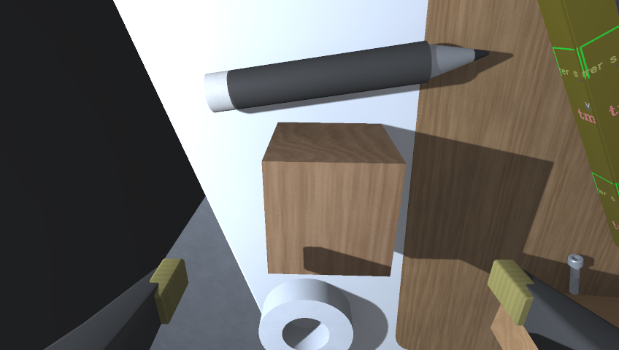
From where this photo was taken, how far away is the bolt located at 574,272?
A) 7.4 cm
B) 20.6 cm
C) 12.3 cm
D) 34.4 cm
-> B
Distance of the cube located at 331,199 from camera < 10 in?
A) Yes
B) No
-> A
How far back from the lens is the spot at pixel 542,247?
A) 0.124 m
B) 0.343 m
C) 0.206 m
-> C
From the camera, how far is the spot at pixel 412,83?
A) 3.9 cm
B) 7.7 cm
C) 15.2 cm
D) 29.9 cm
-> C
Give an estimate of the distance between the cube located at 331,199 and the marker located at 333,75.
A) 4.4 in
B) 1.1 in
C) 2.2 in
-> C
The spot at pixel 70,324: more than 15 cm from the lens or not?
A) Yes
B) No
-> A
